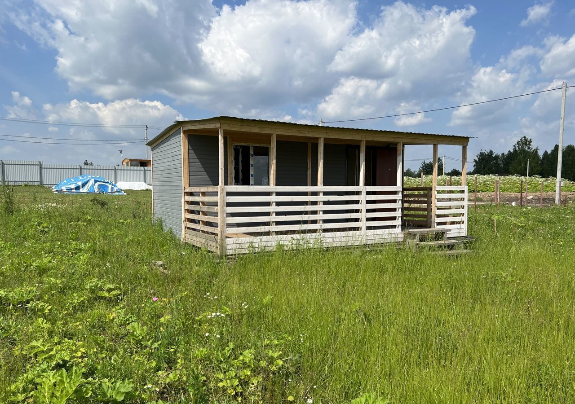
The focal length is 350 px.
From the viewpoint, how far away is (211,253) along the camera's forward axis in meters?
7.21

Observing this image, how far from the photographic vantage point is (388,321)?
396 cm

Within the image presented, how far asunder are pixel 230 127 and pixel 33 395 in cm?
558

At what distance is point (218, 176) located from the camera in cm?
933

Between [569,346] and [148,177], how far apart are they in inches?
1376

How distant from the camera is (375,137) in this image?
9.13 m

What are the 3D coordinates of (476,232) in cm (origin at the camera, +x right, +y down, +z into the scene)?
(593, 95, 1086)

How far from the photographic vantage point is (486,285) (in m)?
5.52

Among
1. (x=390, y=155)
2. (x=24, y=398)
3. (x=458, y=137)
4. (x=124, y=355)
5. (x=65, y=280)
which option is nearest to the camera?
(x=24, y=398)

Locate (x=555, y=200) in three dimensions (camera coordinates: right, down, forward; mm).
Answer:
(16785, -70, 21625)

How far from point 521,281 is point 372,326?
3.68 meters

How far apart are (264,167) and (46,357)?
759cm

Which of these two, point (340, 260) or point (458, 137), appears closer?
point (340, 260)

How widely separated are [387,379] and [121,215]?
11514 millimetres

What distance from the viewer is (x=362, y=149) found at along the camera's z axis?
29.1 ft

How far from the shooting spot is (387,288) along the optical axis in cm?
500

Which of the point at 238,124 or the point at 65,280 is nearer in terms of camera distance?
the point at 65,280

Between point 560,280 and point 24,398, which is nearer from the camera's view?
point 24,398

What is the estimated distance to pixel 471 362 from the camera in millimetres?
3256

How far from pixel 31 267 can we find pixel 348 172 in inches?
345

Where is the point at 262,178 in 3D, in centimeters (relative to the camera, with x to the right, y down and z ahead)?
(-74, -68, 1023)

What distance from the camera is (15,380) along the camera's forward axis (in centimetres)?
299

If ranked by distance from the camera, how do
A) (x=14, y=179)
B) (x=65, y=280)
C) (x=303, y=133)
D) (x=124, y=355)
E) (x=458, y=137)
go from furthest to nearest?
(x=14, y=179) → (x=458, y=137) → (x=303, y=133) → (x=65, y=280) → (x=124, y=355)
